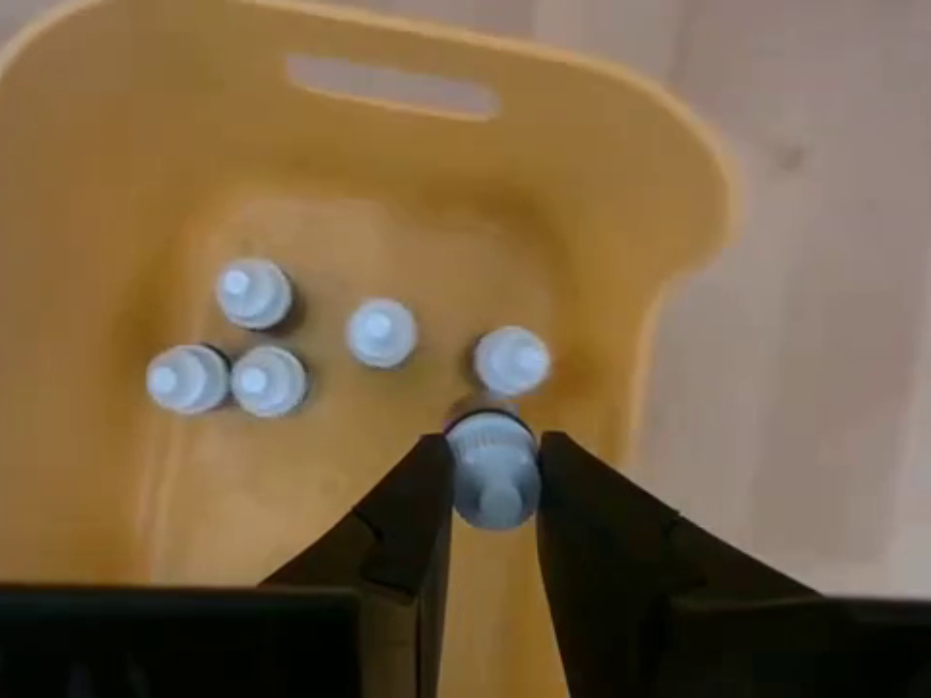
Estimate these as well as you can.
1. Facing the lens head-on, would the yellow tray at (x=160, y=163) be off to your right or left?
right
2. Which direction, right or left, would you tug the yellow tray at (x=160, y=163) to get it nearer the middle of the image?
right
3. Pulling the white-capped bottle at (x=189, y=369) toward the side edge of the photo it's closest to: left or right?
left
